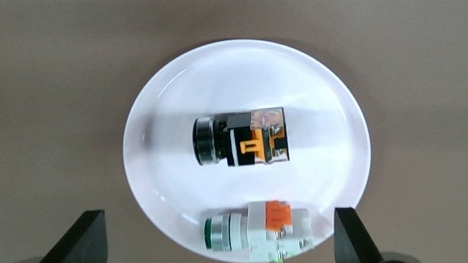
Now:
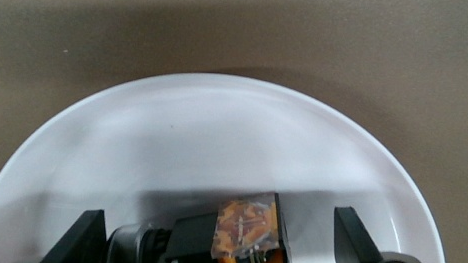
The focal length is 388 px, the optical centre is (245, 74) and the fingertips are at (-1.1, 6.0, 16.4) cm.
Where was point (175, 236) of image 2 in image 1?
[230, 120]
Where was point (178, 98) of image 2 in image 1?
[232, 53]
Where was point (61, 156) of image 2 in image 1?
[168, 84]
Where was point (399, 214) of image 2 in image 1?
[350, 126]
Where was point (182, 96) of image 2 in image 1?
[234, 52]
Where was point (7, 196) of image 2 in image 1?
[141, 105]
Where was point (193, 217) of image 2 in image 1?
[237, 116]
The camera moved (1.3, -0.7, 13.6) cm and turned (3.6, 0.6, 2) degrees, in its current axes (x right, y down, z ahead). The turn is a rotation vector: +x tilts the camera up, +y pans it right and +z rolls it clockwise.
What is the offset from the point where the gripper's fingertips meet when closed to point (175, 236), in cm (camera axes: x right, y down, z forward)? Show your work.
In image 1: (230, 120)
Lens distortion: small
Without the rotation = (230, 120) rotated by (-3.6, -0.6, -2) degrees = (228, 146)
Disparity in y = 146 - 236 = -90 px
Pixels from centre = 146 - 74 = 72 px
Depth = (focal length * move down - pixels from centre * move ahead) / disparity = (388 * (-0.7) - 72 * 13.6) / (-90) = (-271.6 - 979.2) / (-90) = -1250.8 / (-90) = 13.9 cm
Right of the camera = (x - centre x) * depth / focal length = (175 - 245) * 13.9 / 388 = -2.5 cm
Down from the camera = (y - centre y) * depth / focal length = (236 - 74) * 13.9 / 388 = 5.8 cm
Offset = (right, down, depth) - fingertips = (-2.5, 5.8, 13.9) - (-1.1, 6.0, 16.4) = (-1.4, -0.2, -2.5) cm
Between the fingers? yes
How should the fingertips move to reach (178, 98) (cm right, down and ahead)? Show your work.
In image 1: (232, 53)
Lens distortion: small
Without the rotation = (232, 53) rotated by (-3.6, -0.6, -2) degrees = (228, 78)
Disparity in x = 228 - 178 = 50 px
Pixels from centre = 228 - 245 = -17 px
Depth = (focal length * move right - pixels from centre * move ahead) / disparity = (388 * 1.3 - (-17) * 13.6) / 50 = (504.4 - (-231.2)) / 50 = 735.6 / 50 = 14.7 cm
Right of the camera = (x - centre x) * depth / focal length = (178 - 245) * 14.7 / 388 = -2.5 cm
Down from the camera = (y - centre y) * depth / focal length = (98 - 74) * 14.7 / 388 = 0.9 cm
Offset = (right, down, depth) - fingertips = (-2.5, 0.9, 14.7) - (-1.1, 6.0, 16.4) = (-1.4, -5.1, -1.7) cm
Between the fingers? no
